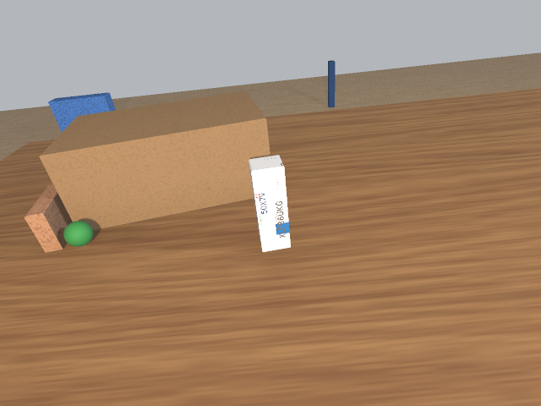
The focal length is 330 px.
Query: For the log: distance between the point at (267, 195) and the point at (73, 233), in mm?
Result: 192 millimeters
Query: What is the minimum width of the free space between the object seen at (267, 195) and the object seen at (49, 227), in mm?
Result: 194 millimeters
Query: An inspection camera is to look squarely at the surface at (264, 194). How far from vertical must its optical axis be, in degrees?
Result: 90°
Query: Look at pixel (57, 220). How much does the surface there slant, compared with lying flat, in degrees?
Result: 90°
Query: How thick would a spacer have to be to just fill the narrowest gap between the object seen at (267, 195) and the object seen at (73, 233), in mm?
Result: 165 millimeters
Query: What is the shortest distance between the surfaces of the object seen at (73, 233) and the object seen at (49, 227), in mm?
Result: 6 millimeters
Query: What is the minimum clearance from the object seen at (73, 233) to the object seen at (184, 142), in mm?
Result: 8 millimeters
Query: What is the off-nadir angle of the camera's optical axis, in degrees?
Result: 58°
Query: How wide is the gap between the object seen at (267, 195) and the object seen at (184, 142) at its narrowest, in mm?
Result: 70 millimeters
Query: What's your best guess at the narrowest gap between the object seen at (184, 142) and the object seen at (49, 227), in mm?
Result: 8 millimeters
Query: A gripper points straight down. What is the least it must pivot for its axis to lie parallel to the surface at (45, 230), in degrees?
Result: 0°
